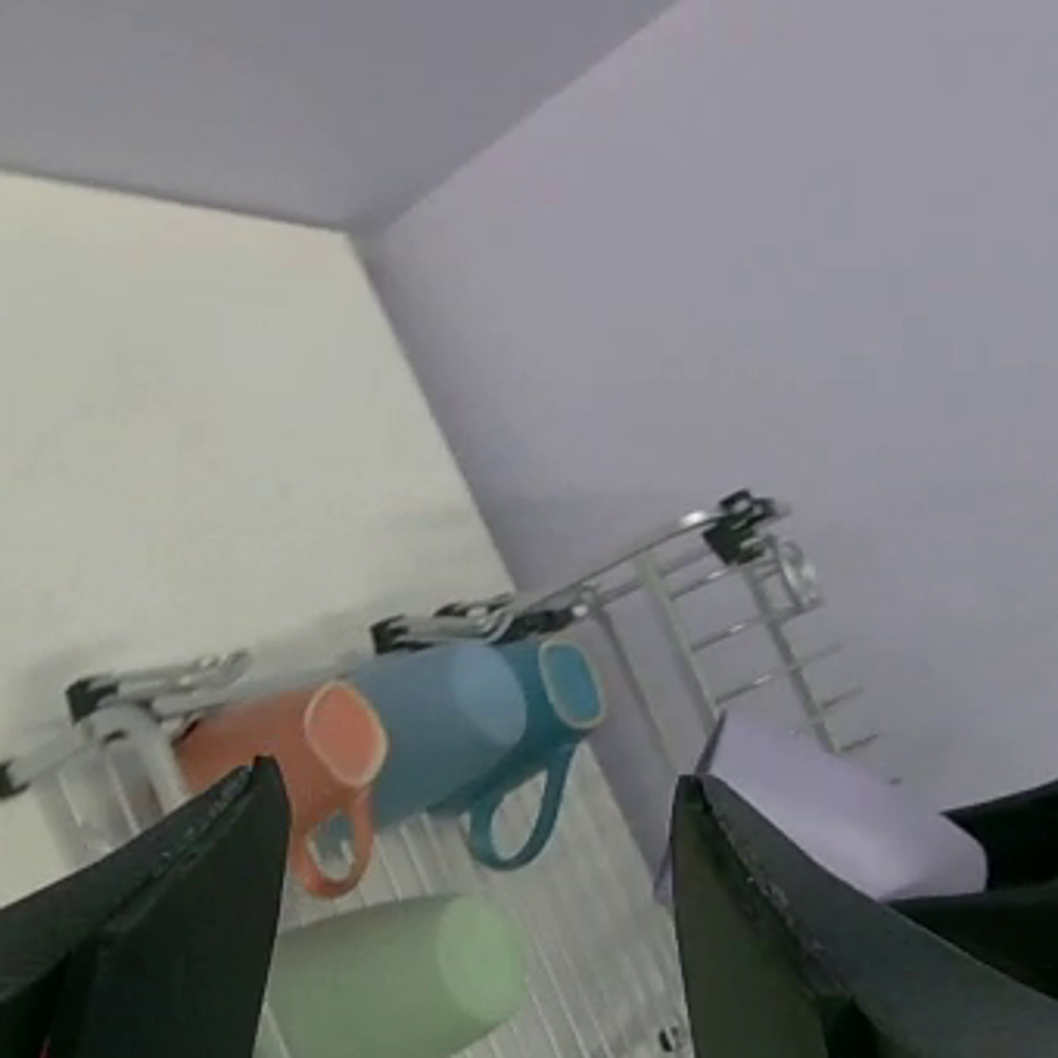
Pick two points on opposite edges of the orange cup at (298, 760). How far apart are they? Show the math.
True size ≈ 7.7 cm
Edges: (232, 703), (371, 823)
Size in the image = √((371 - 232)² + (823 - 703)²) = 184 px
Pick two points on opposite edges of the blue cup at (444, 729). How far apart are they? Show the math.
True size ≈ 6.9 cm
Edges: (428, 650), (458, 794)
Size in the image = √((458 - 428)² + (794 - 650)²) = 147 px
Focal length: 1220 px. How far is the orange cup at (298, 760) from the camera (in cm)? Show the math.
Distance from the camera = focal length · true size / size in the image = 1220 · 7.7 / 184 = 51.1 cm
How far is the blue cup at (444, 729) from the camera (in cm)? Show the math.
Distance from the camera = focal length · true size / size in the image = 1220 · 6.9 / 147 = 57.3 cm
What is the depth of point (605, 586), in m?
0.81
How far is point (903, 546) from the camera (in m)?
0.84
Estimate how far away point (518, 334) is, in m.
0.94
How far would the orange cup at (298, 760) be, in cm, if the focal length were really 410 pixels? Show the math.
Distance from the camera = focal length · true size / size in the image = 410 · 7.7 / 184 = 17.2 cm
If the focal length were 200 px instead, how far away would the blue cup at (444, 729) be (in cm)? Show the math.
Distance from the camera = focal length · true size / size in the image = 200 · 6.9 / 147 = 9.4 cm
